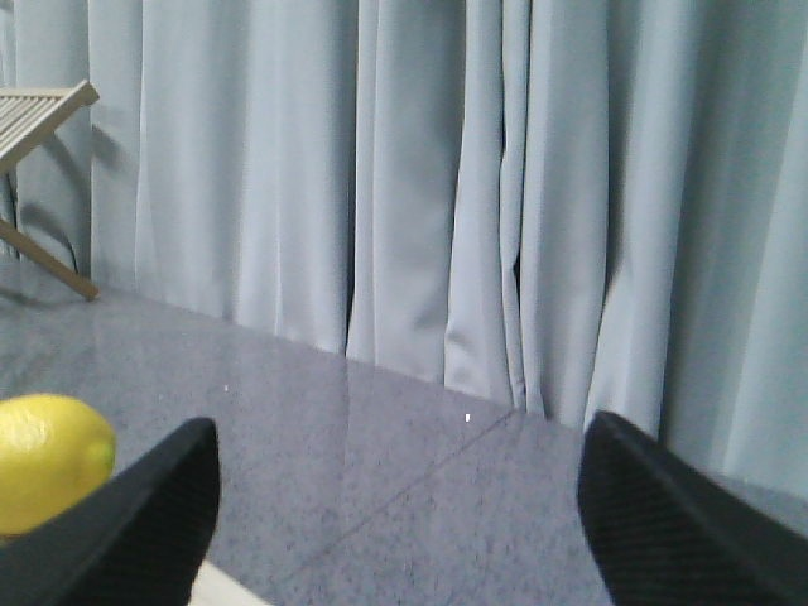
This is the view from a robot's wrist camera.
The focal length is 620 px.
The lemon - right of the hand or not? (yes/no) No.
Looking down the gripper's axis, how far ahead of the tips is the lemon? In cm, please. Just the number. 15.2
